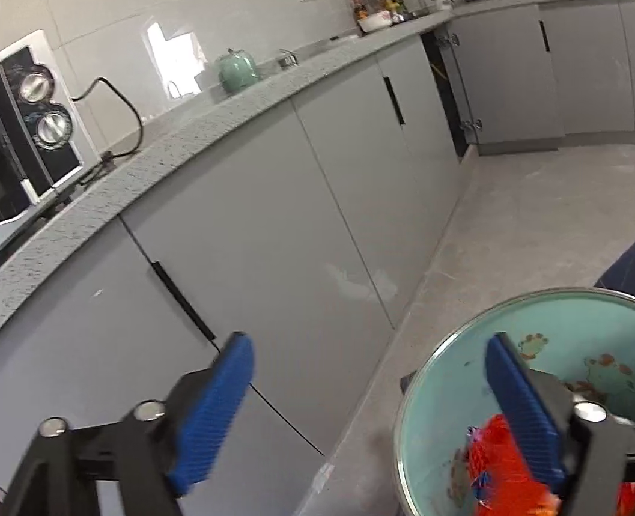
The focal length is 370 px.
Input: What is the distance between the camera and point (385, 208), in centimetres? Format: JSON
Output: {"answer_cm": 94.0}
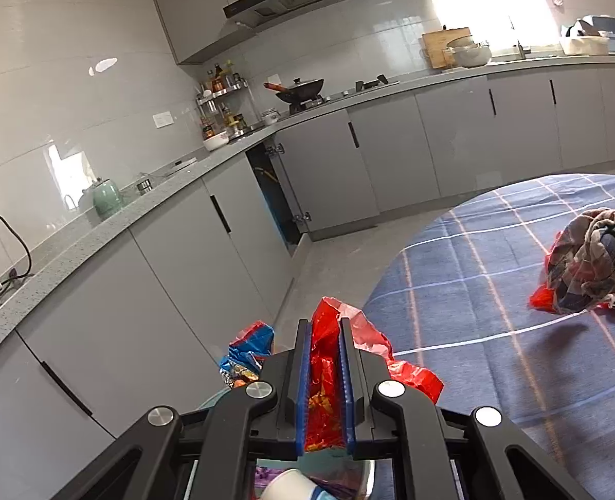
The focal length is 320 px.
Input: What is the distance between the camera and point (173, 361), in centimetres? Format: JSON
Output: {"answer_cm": 74.3}
